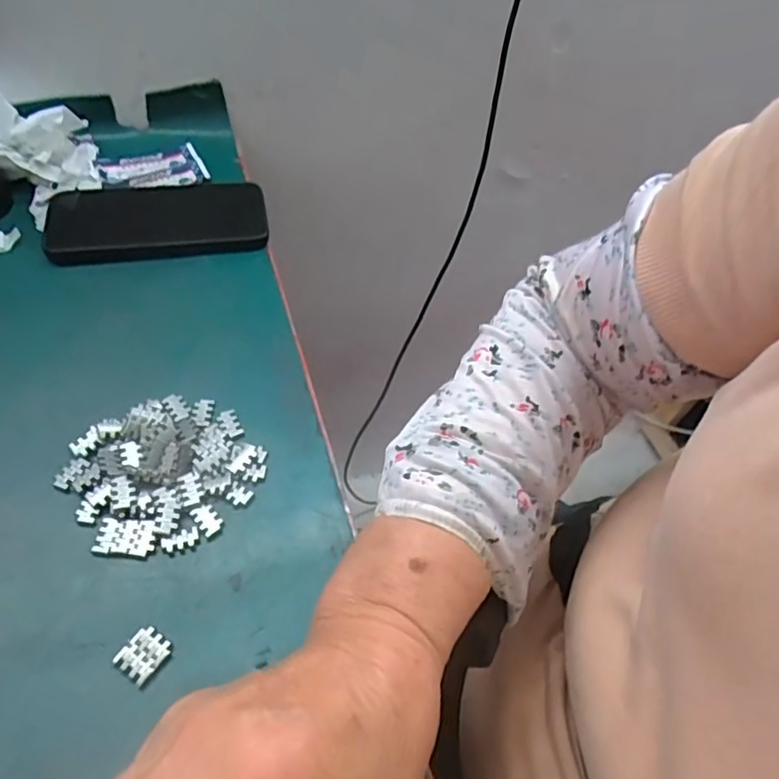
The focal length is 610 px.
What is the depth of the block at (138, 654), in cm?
28.8
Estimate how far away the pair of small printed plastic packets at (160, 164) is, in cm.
53.4
